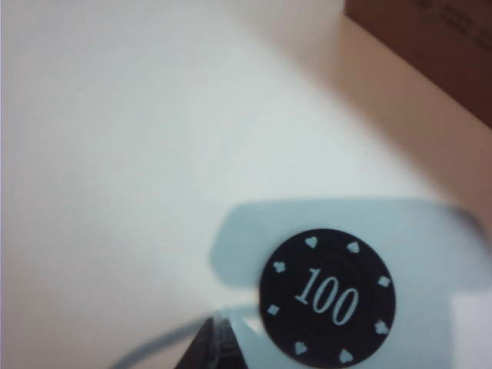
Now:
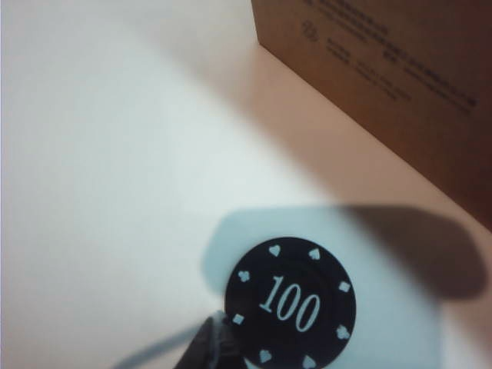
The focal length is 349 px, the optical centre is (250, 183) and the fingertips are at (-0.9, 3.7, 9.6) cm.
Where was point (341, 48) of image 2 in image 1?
[461, 16]
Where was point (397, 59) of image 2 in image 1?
out of view
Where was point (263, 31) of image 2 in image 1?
[353, 1]
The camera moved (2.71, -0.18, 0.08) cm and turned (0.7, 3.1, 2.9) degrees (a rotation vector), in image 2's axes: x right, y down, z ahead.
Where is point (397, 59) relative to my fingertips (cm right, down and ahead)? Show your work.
In image 1: out of view, so can't triangulate
Depth ≈ 8.3 cm
Right of the camera = (x - centre x) · depth / focal length = (397 - 250) · 8.3 / 349 = 3.5 cm
Down from the camera = (y - centre y) · depth / focal length = (59 - 183) · 8.3 / 349 = -2.9 cm
Offset = (right, down, depth) - fingertips = (3.5, -2.9, 8.3) - (-0.9, 3.7, 9.6) = (4.4, -6.6, -1.3) cm
Between the fingers? no
